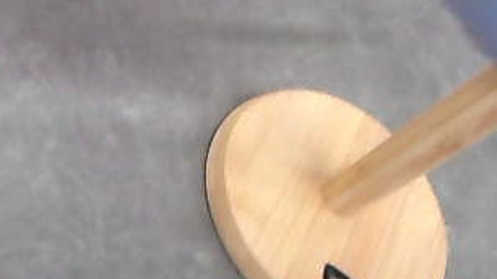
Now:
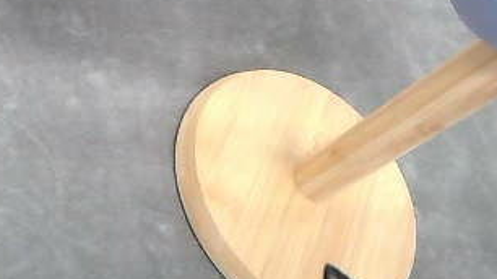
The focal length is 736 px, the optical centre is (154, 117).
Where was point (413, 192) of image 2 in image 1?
[445, 207]
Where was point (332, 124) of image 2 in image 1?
[363, 147]
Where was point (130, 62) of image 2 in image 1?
[163, 96]
